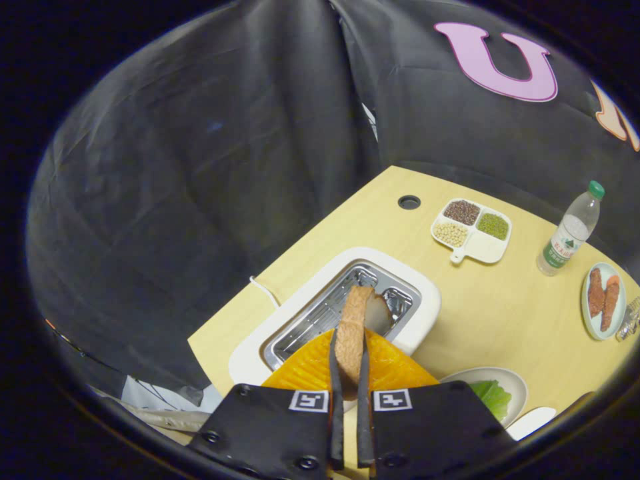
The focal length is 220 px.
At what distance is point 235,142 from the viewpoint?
1.760 feet

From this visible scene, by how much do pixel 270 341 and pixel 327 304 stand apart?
7.2cm

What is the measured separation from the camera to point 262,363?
167mm

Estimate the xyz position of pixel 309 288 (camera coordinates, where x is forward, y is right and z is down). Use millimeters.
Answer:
(216, -12, 56)

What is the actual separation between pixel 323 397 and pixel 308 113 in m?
0.735

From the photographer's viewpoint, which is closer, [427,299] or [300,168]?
[427,299]

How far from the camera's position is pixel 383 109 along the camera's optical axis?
55.4 cm

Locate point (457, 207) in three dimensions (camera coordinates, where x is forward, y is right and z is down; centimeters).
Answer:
(42.2, 30.7, -8.9)

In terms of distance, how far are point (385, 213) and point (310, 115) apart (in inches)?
16.97

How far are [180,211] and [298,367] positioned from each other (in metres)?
0.618

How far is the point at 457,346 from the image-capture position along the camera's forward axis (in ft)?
0.815

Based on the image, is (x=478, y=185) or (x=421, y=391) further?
(x=478, y=185)

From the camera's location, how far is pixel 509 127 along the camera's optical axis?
0.315 m

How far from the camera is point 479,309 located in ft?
0.895

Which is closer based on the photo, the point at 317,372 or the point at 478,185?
the point at 317,372

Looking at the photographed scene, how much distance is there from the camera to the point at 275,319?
0.656 feet

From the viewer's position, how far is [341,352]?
10.0 centimetres

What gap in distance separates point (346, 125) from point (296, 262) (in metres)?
0.522

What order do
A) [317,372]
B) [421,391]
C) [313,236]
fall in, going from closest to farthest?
[421,391] < [317,372] < [313,236]

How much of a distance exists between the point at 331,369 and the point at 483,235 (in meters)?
0.420

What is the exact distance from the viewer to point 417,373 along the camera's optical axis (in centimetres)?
7.5

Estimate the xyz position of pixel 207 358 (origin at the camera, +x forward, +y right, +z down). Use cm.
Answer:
(35.7, -25.6, 28.1)

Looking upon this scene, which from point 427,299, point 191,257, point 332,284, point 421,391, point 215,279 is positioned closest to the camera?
point 421,391
